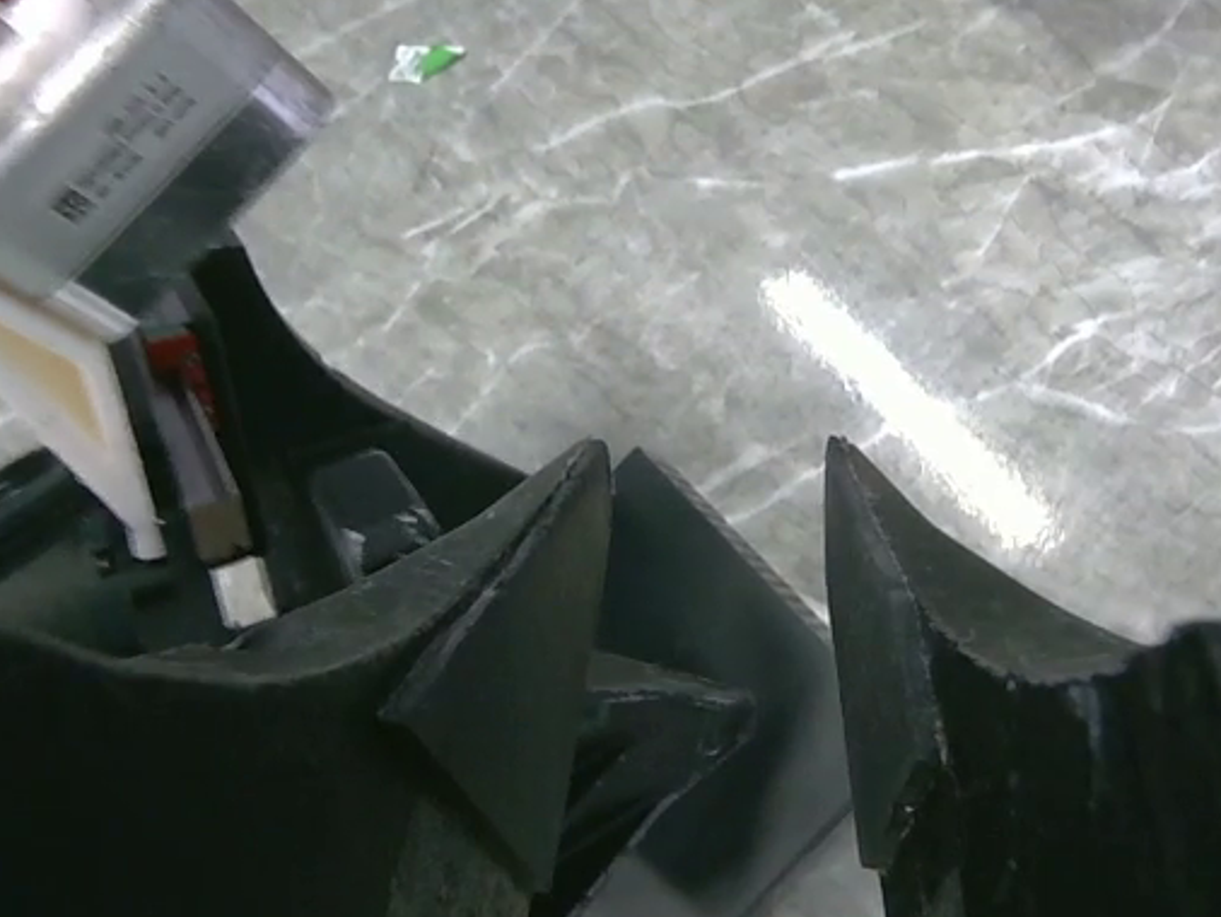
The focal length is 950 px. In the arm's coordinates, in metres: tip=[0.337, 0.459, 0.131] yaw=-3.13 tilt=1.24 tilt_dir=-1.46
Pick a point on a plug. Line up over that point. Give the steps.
Plug: pixel (667, 713)
Spot straight below the gripper: (853, 559)
Gap right in the picture ≈ -0.022 m
Gap up in the picture ≈ -0.037 m
Picture right, in the arm's axes = (cos(yaw), sin(yaw)) = (cos(-3.13), sin(-3.13)) = (-1.000, -0.012)
Picture up, in the arm's axes = (-sin(yaw), cos(yaw)) = (0.012, -1.000)
Move = gap right × picture right + gap up × picture up = -0.022 × (-1.000, -0.012) + (-0.037) × (0.012, -1.000) = (0.022, 0.037) m
New position = tip + move = (0.337, 0.459) + (0.022, 0.037) = (0.359, 0.496) m
Length of the move = √(0.022² + 0.037²) = 0.043 m
Lined up before moving (within 0.02 m)? 0.043 ≥ 0.02, so no
